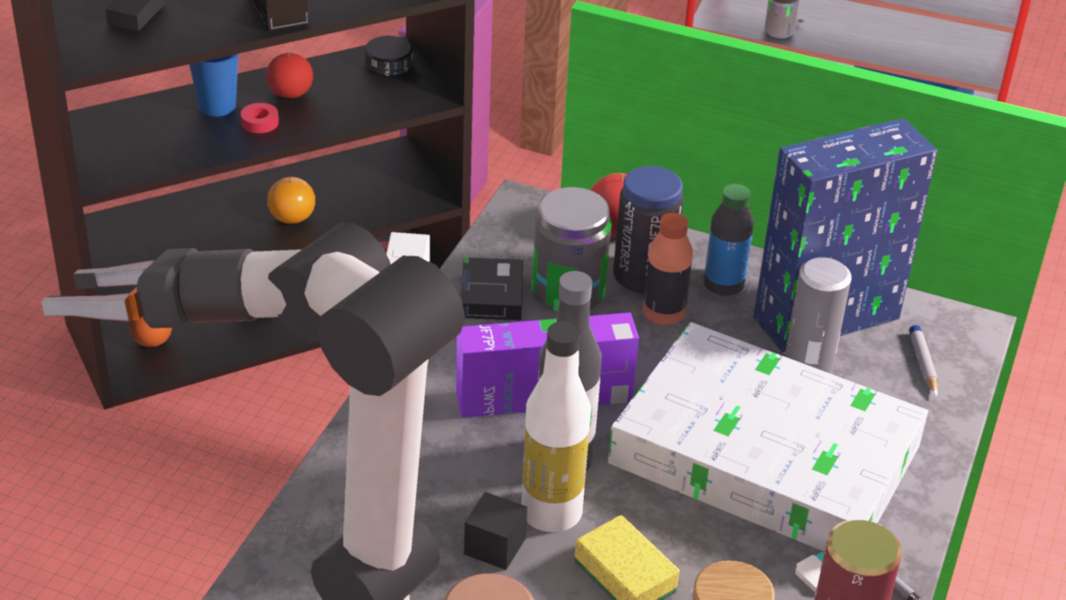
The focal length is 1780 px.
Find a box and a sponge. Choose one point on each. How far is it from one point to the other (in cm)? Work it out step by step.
Box: at (766, 436), depth ≈ 176.2 cm
Sponge: at (625, 563), depth ≈ 165.5 cm
Gap across the image ≈ 18.2 cm
Depth gap = 176.2 − 165.5 = 10.7 cm
Total distance = √(gap across the image² + depth gap²) = √(18.2² + 10.7²) = 21.1 cm
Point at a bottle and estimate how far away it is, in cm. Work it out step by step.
Pixel: (668, 272)
Opposite edges: (647, 266), (690, 271)
Size in the image = √((690 − 647)² + (271 − 266)²) = 43 px
Actual size ≈ 4.7 cm
Depth = focal length × actual size ÷ size in the image = 1780 × 4.7 ÷ 43 = 194.6 cm
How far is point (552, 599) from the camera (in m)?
1.658
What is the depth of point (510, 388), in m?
1.826
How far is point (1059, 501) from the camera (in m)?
2.988
